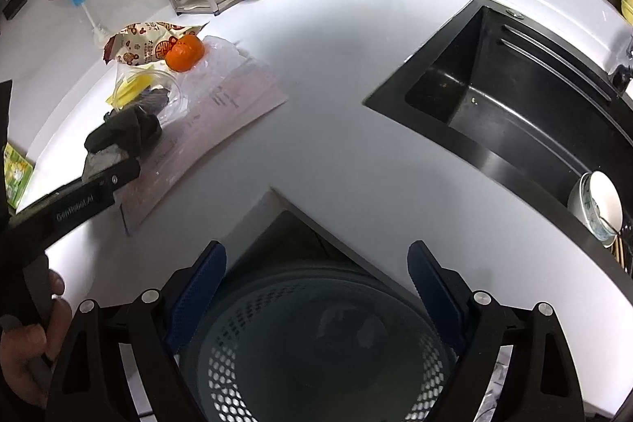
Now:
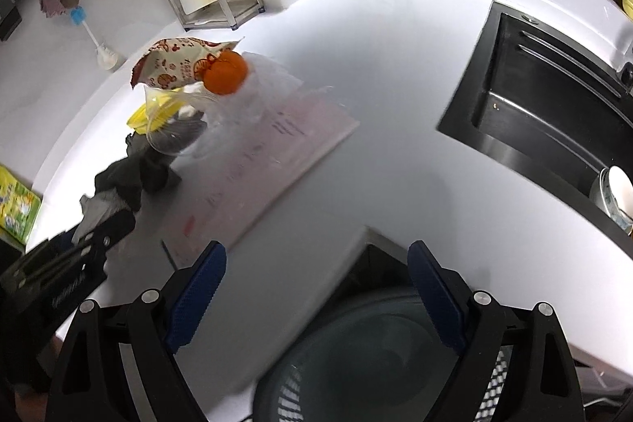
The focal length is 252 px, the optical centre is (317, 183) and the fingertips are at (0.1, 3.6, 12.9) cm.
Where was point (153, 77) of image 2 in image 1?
[120, 55]
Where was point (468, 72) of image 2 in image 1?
[419, 53]
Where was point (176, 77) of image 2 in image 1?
[138, 55]
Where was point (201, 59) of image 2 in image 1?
[164, 41]
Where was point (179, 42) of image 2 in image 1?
[147, 26]
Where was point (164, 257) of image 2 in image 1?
[119, 213]
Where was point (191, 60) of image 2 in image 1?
[154, 41]
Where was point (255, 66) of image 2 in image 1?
[211, 48]
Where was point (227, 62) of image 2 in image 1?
[184, 44]
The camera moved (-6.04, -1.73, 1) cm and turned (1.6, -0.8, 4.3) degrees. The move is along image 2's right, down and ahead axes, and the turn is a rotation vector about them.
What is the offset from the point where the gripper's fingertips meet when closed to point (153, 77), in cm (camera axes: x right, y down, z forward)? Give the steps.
In image 1: (120, 55)
Lens distortion: too large to triangulate
Depth ≈ 15.4 cm
Right of the camera ≈ -12.9 cm
Down from the camera ≈ -8.4 cm
From the fingertips = (right, down, depth) - fingertips = (-12.9, -8.4, 15.4) - (0.1, 3.6, 12.9) = (-13.0, -12.0, 2.5) cm
Would closing now pinch that exact spot? no
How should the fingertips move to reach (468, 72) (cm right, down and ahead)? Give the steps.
In image 1: (419, 53)
Lens distortion: too large to triangulate
Depth ≈ 20.7 cm
Right of the camera ≈ 15.6 cm
Down from the camera ≈ -11.5 cm
From the fingertips = (right, down, depth) - fingertips = (15.6, -11.5, 20.7) - (0.1, 3.6, 12.9) = (15.5, -15.1, 7.8) cm
Would closing now pinch that exact spot? no
